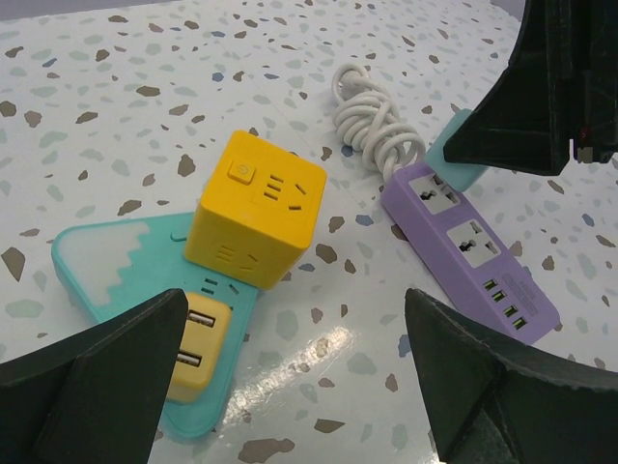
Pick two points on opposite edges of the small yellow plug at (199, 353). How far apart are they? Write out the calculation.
Actual span: about 4.6 cm
Edge pixels: (190, 401), (210, 298)
Span in the image = sqrt((210 - 190)^2 + (401 - 298)^2) = 105 px
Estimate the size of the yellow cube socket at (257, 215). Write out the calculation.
Actual span: about 8.0 cm
Edge pixels: (232, 278), (284, 150)
Span in the image = sqrt((284 - 232)^2 + (278 - 150)^2) = 138 px
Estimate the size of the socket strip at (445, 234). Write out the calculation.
Actual span: about 15.5 cm
Edge pixels: (394, 173), (534, 341)
Span in the image = sqrt((534 - 394)^2 + (341 - 173)^2) = 219 px
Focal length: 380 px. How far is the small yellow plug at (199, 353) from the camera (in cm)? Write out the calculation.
Distance = focal length * actual span / span in the image = 380 * 4.6 / 105 = 16.6 cm
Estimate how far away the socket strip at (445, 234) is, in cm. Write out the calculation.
Distance = focal length * actual span / span in the image = 380 * 15.5 / 219 = 26.9 cm
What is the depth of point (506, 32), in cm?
58.7
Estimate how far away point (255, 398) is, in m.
0.225
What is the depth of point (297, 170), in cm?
21.2
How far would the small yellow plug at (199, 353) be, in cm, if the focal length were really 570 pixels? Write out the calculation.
Distance = focal length * actual span / span in the image = 570 * 4.6 / 105 = 25.0 cm
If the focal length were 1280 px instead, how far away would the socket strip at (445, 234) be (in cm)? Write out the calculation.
Distance = focal length * actual span / span in the image = 1280 * 15.5 / 219 = 90.6 cm
